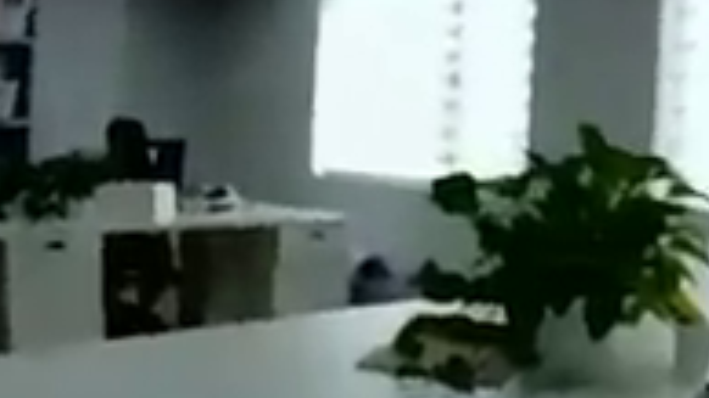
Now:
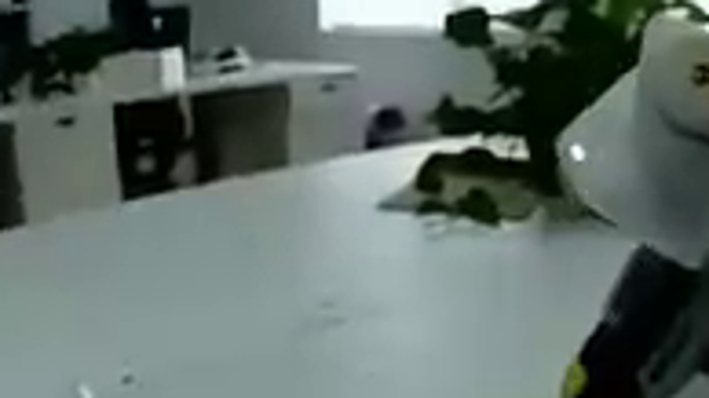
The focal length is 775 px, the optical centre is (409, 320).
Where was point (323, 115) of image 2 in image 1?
[310, 262]
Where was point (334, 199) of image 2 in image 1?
[315, 354]
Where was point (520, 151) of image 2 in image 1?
[499, 317]
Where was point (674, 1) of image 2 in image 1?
[656, 173]
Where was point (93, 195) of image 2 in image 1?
[77, 326]
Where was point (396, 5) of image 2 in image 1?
[387, 155]
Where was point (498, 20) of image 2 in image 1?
[485, 187]
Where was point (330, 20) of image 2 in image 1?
[322, 165]
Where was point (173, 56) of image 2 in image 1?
[166, 190]
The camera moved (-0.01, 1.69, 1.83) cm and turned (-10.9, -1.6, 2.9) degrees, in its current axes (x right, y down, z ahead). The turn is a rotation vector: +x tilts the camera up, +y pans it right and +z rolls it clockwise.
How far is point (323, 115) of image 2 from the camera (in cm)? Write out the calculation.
Match in image 1: (310, 262)
Lens distortion: small
With the camera's turn undone = (310, 262) rotated by (10.9, 1.6, -2.9) degrees = (322, 115)
Shift in x = 322 - 323 = -1 px, too small to triangulate
Estimated depth ≈ 341.4 cm
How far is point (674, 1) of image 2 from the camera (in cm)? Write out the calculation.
Match in image 1: (656, 173)
Lens distortion: too large to triangulate
Estimated depth ≈ 93.2 cm
